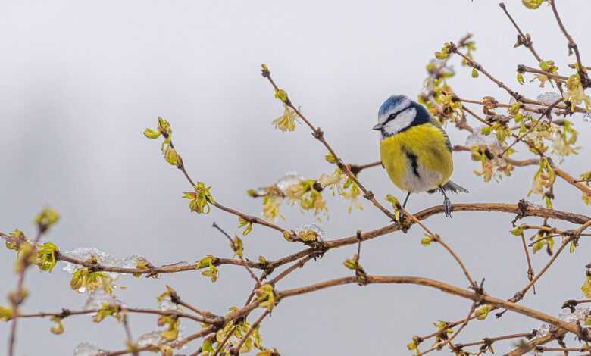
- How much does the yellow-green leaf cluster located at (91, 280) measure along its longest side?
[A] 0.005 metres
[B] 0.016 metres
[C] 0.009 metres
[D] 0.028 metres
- D
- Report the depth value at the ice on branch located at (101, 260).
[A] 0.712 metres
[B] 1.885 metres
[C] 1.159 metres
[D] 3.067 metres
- A
